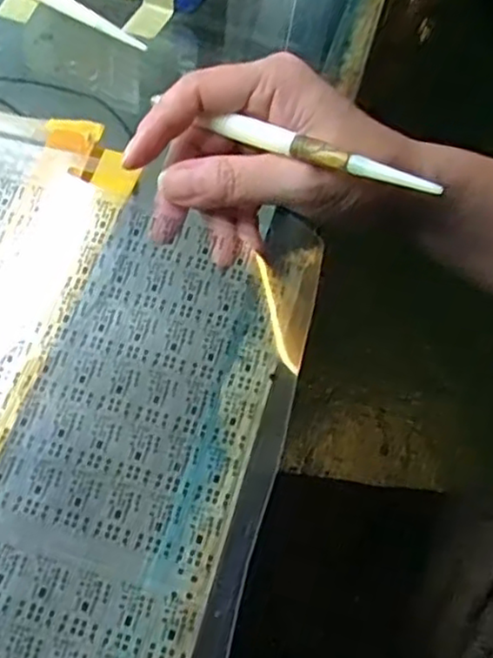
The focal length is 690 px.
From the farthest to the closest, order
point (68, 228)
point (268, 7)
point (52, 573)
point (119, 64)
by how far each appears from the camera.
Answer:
point (268, 7) > point (119, 64) > point (68, 228) > point (52, 573)

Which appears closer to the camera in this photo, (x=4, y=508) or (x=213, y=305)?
(x=4, y=508)

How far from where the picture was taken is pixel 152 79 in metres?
0.458

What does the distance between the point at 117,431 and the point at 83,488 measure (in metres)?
0.024

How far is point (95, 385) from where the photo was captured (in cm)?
26.1

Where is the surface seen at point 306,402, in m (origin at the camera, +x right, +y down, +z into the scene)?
(0.105, 0.129, 1.225)

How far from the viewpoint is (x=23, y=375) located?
260mm

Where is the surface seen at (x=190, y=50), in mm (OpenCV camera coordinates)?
(-35, -175, 430)

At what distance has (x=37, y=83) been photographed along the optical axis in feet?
1.884

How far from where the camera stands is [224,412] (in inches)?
10.18

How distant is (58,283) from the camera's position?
275 millimetres

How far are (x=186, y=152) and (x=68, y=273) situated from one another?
7.3cm

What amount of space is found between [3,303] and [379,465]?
999mm

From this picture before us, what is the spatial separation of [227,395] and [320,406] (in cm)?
95.3

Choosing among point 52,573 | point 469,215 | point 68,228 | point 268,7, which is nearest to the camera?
point 52,573

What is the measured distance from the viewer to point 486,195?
0.326 metres

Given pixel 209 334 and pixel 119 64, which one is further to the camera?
pixel 119 64

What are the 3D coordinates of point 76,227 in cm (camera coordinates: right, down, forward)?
(-7.1, -4.3, 28.5)

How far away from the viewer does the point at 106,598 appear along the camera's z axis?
0.227 meters

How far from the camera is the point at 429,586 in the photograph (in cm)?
44.2

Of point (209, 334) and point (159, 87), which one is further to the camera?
point (159, 87)

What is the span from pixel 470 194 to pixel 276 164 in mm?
101

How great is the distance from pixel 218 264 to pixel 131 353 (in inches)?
2.06
